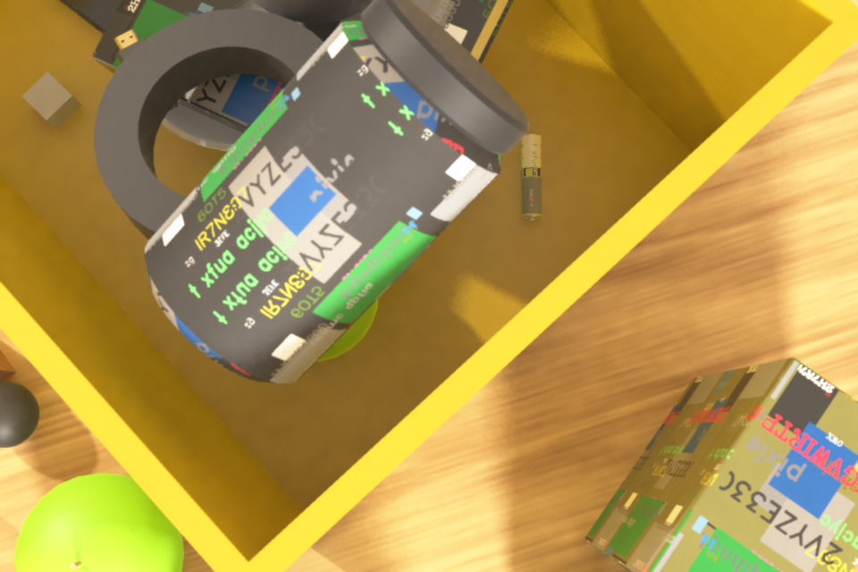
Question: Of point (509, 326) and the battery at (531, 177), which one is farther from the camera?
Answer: the battery at (531, 177)

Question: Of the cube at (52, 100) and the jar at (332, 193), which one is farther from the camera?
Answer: the cube

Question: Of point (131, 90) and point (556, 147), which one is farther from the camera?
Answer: point (556, 147)

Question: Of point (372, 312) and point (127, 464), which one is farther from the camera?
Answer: point (372, 312)

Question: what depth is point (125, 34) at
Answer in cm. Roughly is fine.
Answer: 57 cm

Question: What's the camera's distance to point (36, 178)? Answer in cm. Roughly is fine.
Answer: 65 cm

